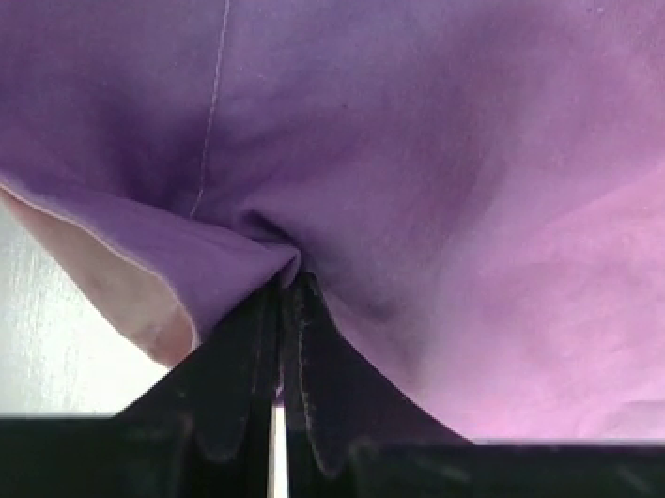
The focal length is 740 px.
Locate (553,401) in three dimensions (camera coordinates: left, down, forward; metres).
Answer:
(-0.052, 0.036, 0.180)

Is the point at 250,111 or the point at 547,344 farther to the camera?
the point at 547,344

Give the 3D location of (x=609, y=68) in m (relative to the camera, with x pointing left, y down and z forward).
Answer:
(-0.047, -0.031, 0.127)

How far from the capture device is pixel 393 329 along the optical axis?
0.159 m

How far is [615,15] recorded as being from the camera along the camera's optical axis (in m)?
0.121

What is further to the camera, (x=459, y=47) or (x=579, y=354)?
(x=579, y=354)

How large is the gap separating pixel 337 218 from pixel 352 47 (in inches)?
1.26

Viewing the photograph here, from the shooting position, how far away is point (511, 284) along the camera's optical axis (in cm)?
15.5

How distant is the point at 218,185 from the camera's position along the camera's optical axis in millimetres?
128

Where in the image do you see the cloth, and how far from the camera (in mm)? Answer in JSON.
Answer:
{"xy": [455, 29], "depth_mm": 117}

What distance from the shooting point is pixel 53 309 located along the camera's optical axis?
0.463 ft

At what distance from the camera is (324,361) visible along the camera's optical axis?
98mm

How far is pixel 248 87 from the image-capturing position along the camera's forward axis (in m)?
0.118

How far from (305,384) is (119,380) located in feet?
0.272

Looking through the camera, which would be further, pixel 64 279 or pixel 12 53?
pixel 64 279

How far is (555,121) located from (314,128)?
0.140 feet

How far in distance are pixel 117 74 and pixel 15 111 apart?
0.058 feet

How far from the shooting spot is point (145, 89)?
4.59 inches
